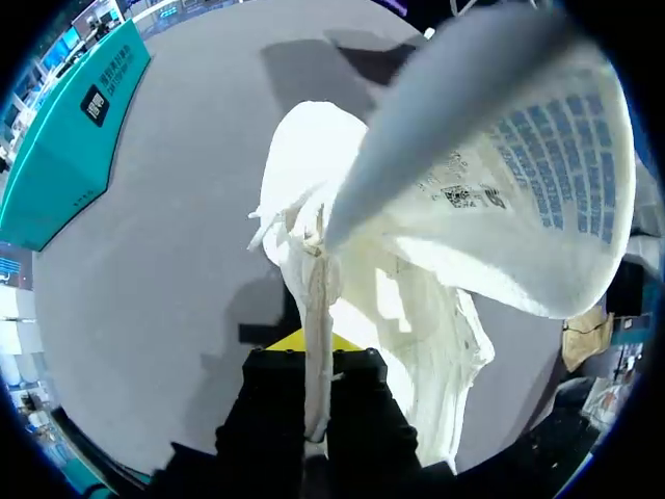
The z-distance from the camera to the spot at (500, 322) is 17.6 centimetres.
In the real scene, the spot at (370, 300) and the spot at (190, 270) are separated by 15.0 centimetres, point to point.
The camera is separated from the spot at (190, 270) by 16.2 centimetres.
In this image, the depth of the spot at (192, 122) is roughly 18.7 centimetres.
